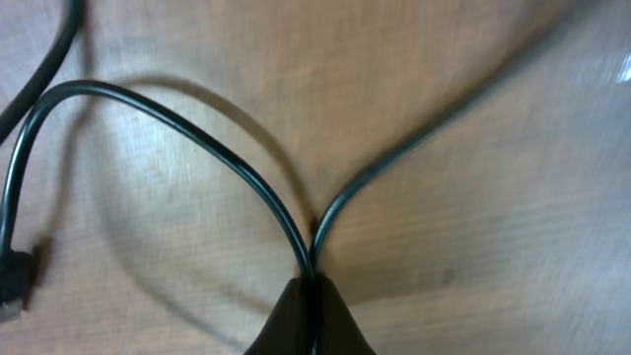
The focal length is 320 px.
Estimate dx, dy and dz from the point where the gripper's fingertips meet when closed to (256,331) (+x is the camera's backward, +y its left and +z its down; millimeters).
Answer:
(-10, 18, 16)

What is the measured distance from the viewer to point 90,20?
8.3cm

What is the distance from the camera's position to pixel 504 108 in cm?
7.8

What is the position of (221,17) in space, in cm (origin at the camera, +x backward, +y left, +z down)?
(-7.9, 2.3, -4.0)

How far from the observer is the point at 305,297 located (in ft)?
0.28

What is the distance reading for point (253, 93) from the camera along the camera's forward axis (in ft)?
0.28

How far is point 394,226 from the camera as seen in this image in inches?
3.53

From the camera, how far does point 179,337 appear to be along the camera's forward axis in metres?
0.11

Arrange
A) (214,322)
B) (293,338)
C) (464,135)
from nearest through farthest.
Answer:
(293,338), (464,135), (214,322)

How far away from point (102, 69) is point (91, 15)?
0.044 feet

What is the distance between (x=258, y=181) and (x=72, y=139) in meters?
0.06

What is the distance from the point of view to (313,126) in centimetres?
8.4

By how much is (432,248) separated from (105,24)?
0.11 metres

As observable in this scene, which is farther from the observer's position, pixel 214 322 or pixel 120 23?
pixel 214 322

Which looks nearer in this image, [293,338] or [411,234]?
[293,338]

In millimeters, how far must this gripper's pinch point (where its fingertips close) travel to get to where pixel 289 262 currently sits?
11

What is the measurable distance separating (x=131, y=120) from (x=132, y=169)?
0.047 feet

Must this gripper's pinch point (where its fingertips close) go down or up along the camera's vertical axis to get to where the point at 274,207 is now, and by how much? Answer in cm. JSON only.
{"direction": "up", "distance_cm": 2.6}

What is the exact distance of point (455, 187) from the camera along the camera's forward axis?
0.278ft

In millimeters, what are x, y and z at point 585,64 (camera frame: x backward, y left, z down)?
(-74, -63, -26)

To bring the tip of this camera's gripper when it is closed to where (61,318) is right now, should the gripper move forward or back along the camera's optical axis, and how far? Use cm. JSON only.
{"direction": "forward", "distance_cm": 1.8}

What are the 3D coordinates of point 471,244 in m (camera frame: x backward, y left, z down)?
(-0.089, -0.044, 0.019)

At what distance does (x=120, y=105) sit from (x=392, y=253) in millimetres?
87

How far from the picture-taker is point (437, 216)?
8.7 cm

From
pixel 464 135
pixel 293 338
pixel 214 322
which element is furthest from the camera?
pixel 214 322

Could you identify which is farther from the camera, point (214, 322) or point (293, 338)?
point (214, 322)

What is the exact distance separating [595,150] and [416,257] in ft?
0.17
